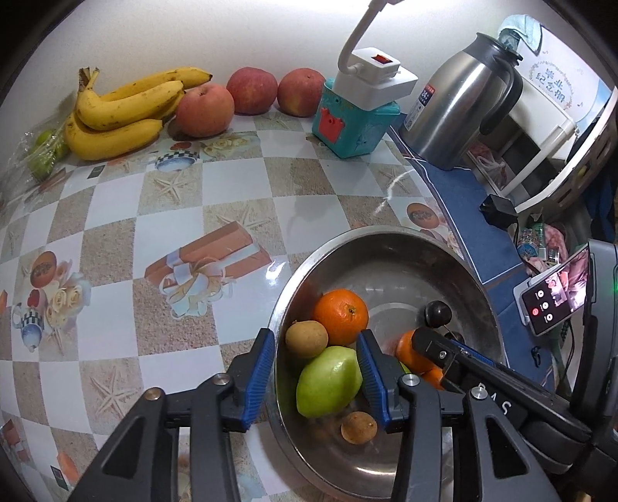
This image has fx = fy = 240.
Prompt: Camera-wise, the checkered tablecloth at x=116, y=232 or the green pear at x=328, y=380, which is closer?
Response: the green pear

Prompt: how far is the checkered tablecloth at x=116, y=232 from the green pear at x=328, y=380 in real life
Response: approximately 0.218 m

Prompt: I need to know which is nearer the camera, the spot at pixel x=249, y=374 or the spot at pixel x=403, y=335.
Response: the spot at pixel x=249, y=374

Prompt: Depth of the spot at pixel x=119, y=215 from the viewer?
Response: approximately 0.166 m

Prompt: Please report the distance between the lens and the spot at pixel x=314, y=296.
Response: approximately 0.172 m

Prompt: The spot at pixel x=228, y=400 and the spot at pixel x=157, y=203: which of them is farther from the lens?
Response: the spot at pixel x=157, y=203

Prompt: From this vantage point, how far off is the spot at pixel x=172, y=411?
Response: approximately 0.061 m

